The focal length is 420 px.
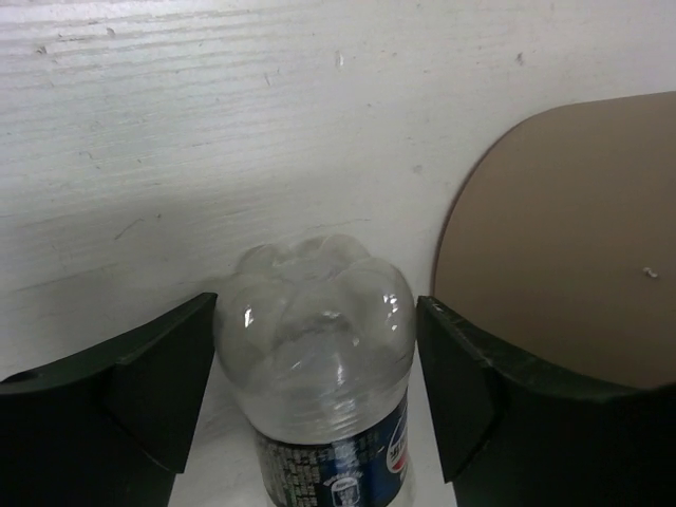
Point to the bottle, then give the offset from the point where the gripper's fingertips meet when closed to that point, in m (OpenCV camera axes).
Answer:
(318,350), offset (0.002, 0.009, -0.033)

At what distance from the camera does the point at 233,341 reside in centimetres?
12.2

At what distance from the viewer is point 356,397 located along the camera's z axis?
0.118 m

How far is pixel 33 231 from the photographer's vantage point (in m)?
0.123

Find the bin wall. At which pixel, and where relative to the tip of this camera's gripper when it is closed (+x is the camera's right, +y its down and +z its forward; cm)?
[560,233], offset (8.1, -2.4, -1.4)

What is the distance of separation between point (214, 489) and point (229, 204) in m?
0.121

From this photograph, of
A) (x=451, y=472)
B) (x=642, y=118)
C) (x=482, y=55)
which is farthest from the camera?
(x=482, y=55)

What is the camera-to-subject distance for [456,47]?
0.166m

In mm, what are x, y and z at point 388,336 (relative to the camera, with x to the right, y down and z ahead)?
(17, 23, 123)

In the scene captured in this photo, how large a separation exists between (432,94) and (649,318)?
110mm

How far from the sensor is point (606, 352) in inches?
4.58

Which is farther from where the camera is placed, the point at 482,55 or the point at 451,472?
the point at 482,55

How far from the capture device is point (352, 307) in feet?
0.388

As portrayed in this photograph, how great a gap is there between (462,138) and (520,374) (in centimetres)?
12.8

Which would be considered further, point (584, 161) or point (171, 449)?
point (584, 161)

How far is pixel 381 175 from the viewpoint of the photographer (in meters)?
0.168

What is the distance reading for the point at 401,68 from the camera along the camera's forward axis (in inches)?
6.25

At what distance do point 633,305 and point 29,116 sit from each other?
0.572ft

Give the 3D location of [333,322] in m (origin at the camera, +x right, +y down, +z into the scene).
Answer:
(0.001, 0.018, 0.117)
